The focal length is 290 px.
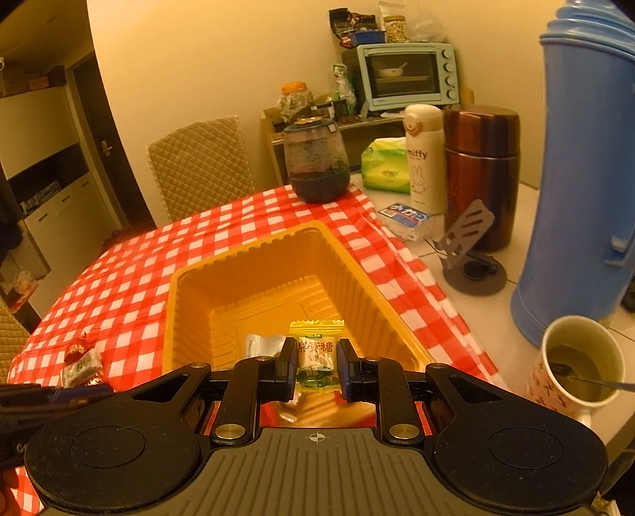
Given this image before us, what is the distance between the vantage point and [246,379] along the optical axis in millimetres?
82

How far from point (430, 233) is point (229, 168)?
988 mm

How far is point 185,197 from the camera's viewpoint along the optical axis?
1.173 m

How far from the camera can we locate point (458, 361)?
0.828 feet

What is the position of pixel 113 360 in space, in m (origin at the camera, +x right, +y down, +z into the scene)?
(-0.293, 0.123, 0.342)

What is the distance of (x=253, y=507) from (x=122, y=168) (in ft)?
11.315

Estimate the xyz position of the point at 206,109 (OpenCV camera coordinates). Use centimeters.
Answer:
(-52.0, -78.0, 117.6)

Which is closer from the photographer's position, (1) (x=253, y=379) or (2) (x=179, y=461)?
(2) (x=179, y=461)

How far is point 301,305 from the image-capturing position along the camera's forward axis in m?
0.362

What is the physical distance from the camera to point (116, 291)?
0.491 metres

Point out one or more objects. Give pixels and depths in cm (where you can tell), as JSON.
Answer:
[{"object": "tea mug", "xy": [575, 364]}, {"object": "toaster oven", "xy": [404, 75], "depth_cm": 99.9}, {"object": "blue thermos jug", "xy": [587, 190]}]

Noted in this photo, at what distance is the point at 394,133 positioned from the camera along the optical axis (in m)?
1.163

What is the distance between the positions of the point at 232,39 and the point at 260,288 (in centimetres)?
130.2

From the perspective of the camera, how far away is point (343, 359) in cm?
11.3

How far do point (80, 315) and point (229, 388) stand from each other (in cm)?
58.9

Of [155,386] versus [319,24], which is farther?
[319,24]

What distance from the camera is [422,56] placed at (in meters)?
0.931
